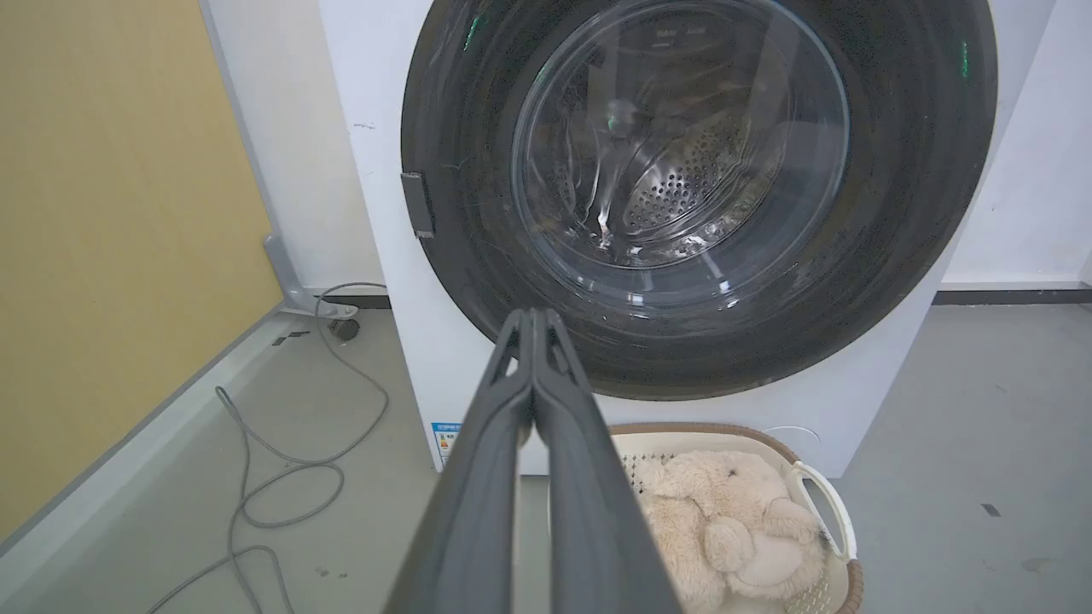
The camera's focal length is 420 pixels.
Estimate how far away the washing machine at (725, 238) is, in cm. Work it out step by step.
Real size ≈ 54.5 cm
Opposite edges: (375, 238), (953, 238)
Size in pixels = 953 - 375 = 578 px
Depth = focal length · real size / size in pixels = 420 · 54.5 / 578 = 39.6 cm
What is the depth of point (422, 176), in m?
0.378
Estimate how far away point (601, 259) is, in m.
0.489
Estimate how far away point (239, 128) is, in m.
0.899
